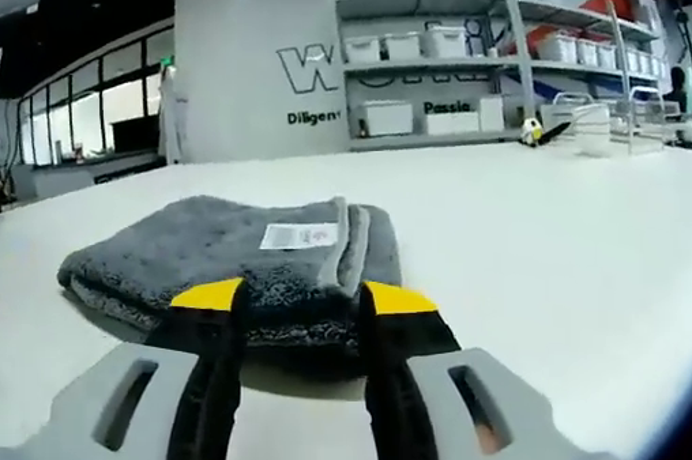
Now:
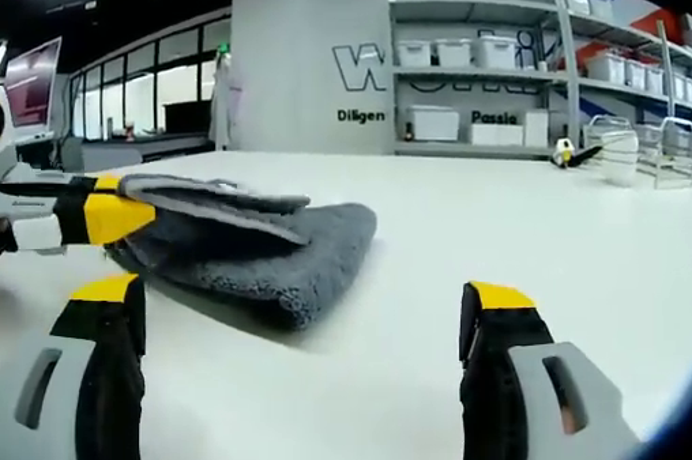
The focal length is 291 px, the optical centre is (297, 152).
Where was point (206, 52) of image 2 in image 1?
[150, 66]
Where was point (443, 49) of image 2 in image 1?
[391, 43]
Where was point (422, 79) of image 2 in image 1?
[372, 75]
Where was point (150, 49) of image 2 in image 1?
[94, 67]
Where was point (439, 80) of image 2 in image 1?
[388, 75]
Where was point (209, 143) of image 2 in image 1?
[159, 159]
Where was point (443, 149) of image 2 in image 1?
[399, 142]
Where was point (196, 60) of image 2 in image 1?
[141, 75]
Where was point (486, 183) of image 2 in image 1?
[467, 168]
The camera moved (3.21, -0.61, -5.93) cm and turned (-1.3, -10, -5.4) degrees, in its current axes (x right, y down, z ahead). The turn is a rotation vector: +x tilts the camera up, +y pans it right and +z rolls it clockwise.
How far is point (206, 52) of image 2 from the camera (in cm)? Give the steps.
Match in image 1: (150, 66)
Lens distortion: too large to triangulate
Depth by eye ≈ 398.9 cm
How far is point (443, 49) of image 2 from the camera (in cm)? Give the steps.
Match in image 1: (391, 43)
Lens distortion: too large to triangulate
Depth by eye ≈ 189.3 cm
